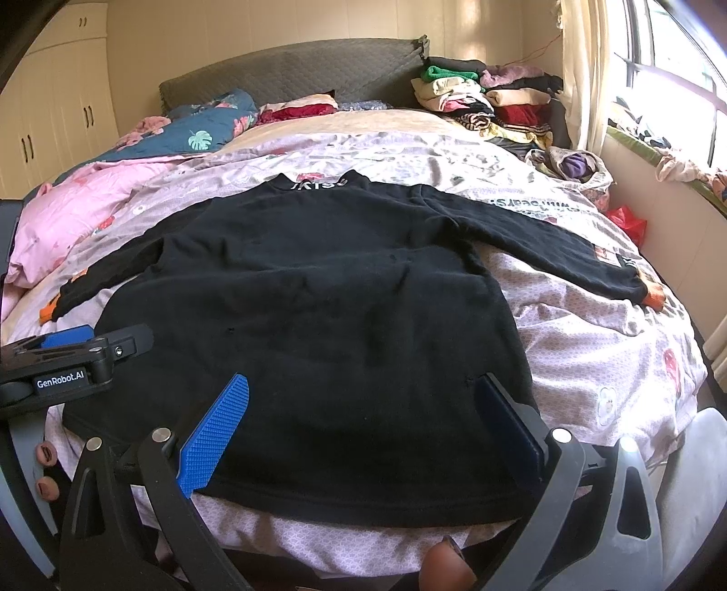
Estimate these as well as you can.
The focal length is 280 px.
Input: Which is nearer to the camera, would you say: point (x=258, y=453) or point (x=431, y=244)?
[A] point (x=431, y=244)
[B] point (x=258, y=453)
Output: [B]
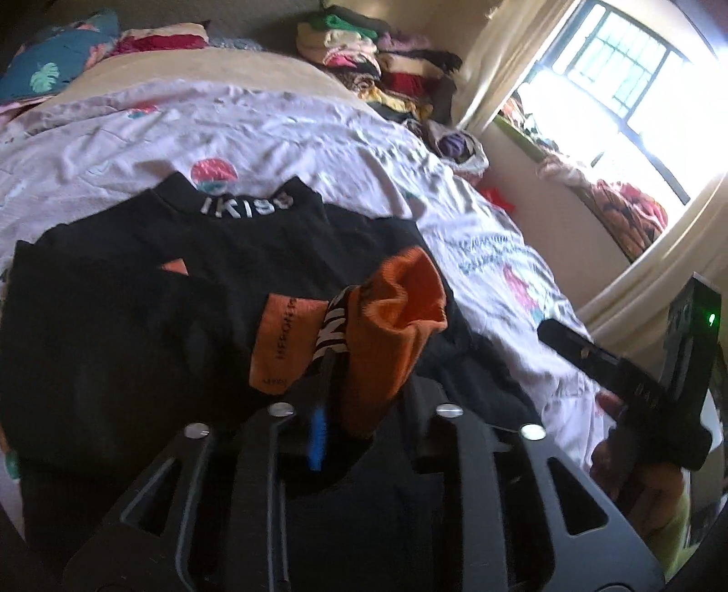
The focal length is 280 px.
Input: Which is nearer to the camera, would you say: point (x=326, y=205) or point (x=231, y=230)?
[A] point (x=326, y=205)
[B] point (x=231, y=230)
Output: [B]
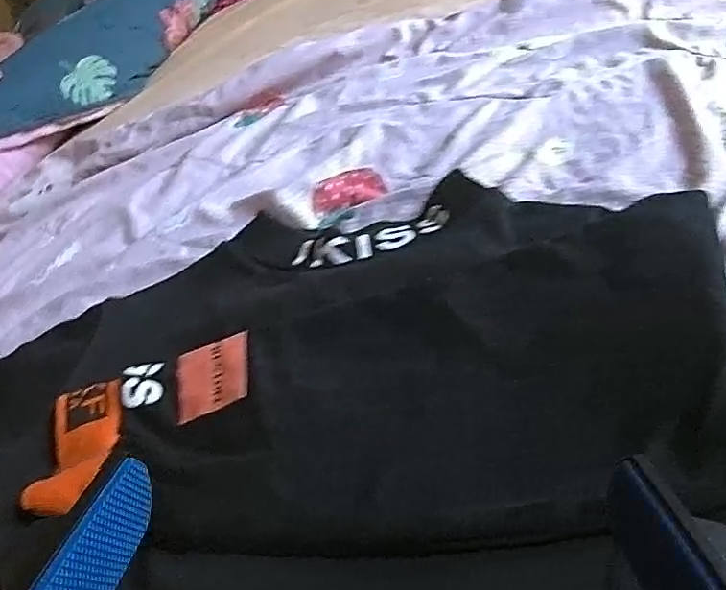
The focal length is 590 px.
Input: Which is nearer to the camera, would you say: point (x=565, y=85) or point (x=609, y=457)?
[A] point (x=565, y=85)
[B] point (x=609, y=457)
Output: [B]
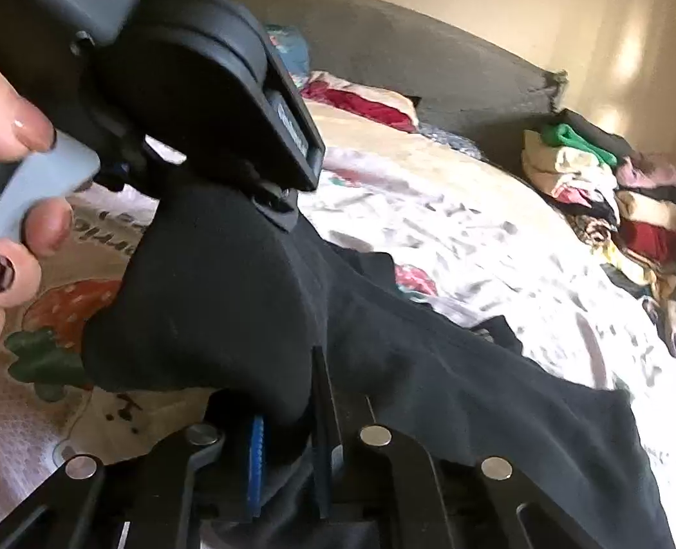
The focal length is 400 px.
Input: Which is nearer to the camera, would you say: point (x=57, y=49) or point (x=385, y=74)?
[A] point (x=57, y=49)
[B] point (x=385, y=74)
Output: [A]
